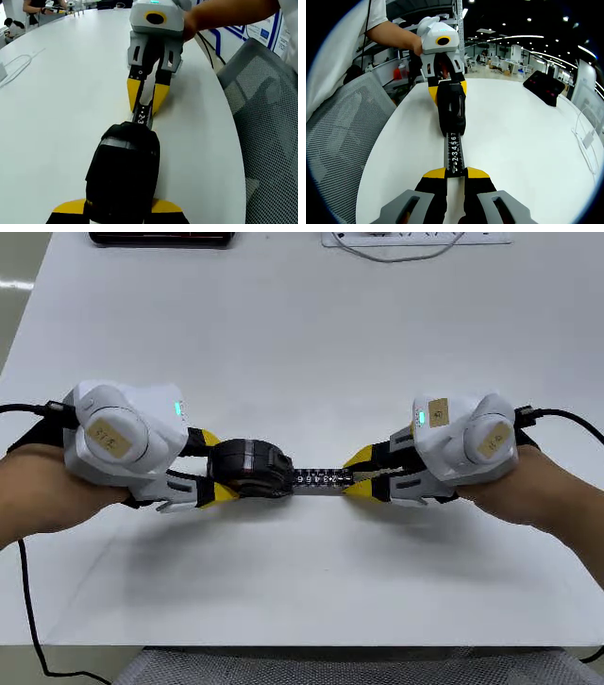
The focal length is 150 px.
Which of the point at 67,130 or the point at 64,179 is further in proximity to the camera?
the point at 67,130

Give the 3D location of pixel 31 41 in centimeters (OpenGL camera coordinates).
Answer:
(-60.6, 42.7, -53.9)

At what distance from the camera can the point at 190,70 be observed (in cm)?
35.8

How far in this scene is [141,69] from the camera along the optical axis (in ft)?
0.702

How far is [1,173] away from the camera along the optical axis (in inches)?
4.51

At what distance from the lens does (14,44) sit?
55.9 centimetres

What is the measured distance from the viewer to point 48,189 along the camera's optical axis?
12.4 centimetres

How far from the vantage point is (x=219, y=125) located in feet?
0.778

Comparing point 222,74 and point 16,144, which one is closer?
point 16,144

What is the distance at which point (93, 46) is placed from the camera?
16.50 inches

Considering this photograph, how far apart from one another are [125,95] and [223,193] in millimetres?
220

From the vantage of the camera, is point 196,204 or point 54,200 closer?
point 54,200

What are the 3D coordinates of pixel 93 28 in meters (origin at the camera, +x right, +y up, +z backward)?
(-0.247, 0.421, -0.600)

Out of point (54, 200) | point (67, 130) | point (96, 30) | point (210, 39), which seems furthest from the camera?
point (210, 39)

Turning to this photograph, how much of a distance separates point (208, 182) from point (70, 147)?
0.190 metres

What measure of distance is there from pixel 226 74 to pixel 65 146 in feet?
1.297

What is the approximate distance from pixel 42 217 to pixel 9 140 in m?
0.147

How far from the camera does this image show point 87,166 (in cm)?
15.6

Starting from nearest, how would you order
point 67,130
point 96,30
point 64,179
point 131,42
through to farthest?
point 64,179 → point 67,130 → point 131,42 → point 96,30

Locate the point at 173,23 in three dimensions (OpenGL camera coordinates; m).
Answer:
(0.038, 0.120, -0.171)

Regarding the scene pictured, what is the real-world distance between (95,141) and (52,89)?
166 millimetres

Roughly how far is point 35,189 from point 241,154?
1.006 feet

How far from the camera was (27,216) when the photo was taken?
91 mm
